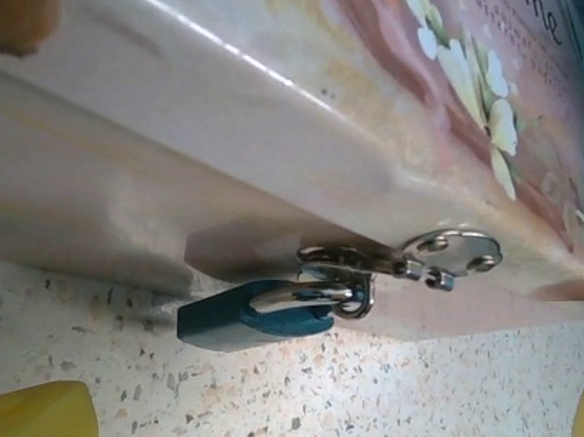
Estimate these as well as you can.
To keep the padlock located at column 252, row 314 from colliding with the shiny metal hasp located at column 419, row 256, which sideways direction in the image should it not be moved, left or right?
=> right
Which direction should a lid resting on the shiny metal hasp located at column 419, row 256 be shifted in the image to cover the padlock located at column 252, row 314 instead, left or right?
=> left
